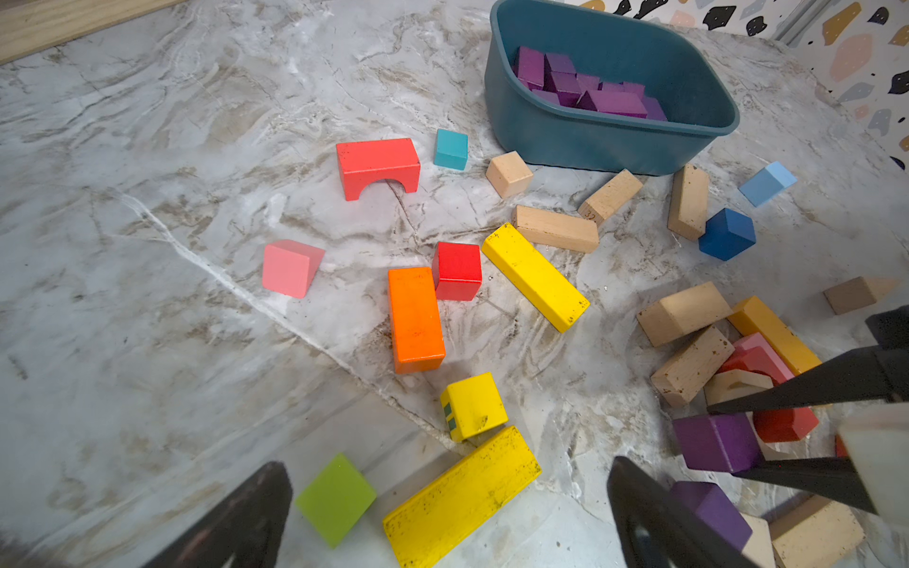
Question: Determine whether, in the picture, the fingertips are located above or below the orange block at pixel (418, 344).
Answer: In the picture, the fingertips are below the orange block at pixel (418, 344).

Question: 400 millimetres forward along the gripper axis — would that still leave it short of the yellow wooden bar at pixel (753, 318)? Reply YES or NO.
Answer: NO.

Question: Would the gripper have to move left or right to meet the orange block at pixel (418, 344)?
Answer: Left.

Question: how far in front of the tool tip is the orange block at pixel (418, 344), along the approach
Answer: 0.091 metres forward.

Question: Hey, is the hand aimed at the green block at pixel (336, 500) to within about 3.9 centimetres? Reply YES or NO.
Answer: NO.

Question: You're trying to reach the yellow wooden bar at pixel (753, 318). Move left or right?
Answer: I'd say right.

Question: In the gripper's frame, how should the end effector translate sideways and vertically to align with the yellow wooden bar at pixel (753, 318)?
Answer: The gripper should go 0.259 metres right and 0.053 metres down.

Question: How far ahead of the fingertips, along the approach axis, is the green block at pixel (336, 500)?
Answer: 0.039 metres from the fingertips.

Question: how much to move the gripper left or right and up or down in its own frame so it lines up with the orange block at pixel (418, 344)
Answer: Aligning the claw with the orange block at pixel (418, 344) in the gripper's frame takes 0.018 metres left and 0.021 metres down.

